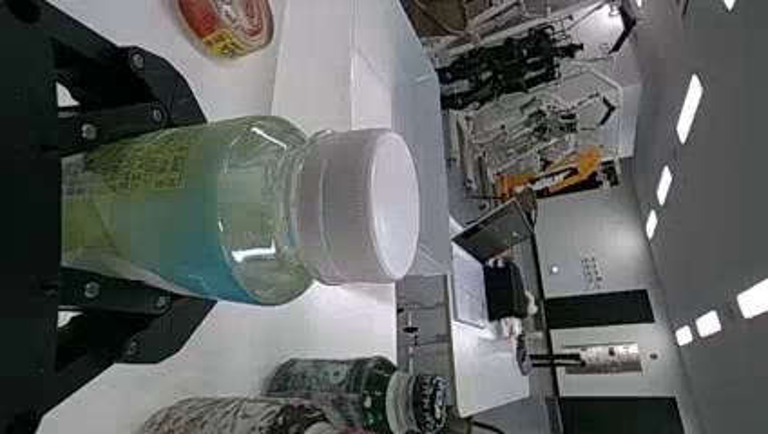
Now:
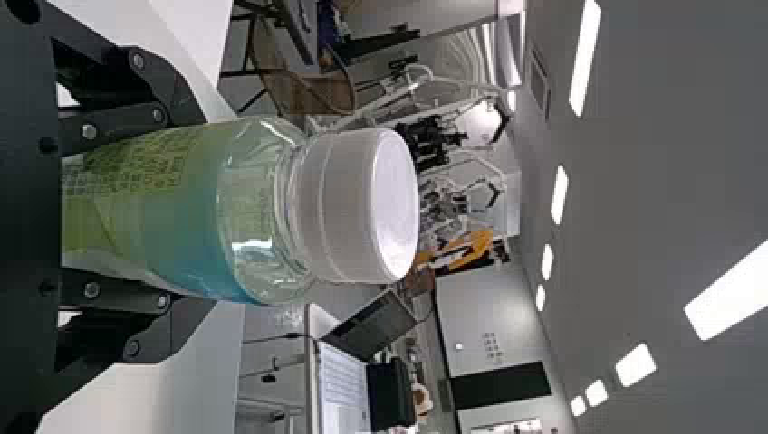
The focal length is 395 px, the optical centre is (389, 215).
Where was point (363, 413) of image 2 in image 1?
[482, 303]
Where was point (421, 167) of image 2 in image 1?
[529, 84]
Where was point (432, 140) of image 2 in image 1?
[542, 54]
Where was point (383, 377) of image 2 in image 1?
[499, 274]
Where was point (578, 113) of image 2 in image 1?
[729, 5]
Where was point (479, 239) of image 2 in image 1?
[585, 160]
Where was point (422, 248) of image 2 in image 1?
[523, 169]
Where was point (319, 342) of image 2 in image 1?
[451, 242]
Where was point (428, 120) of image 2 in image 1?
[539, 32]
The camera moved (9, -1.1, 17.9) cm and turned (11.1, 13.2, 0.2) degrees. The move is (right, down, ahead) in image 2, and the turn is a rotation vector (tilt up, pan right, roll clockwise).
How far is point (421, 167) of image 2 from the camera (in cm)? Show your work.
Same point in image 1: (529, 84)
Lens distortion: small
Without the rotation = (529, 84) rotated by (-11.1, -13.2, -0.2) degrees = (429, 169)
Disparity in x = 429 - 421 = 8 px, too small to triangulate
Estimated depth: about 333.2 cm
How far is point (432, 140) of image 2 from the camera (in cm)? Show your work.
Same point in image 1: (542, 54)
Lens distortion: small
Without the rotation = (542, 54) rotated by (-11.1, -13.2, -0.2) degrees = (438, 144)
Disparity in x = 438 - 432 = 6 px, too small to triangulate
Estimated depth: about 313.2 cm
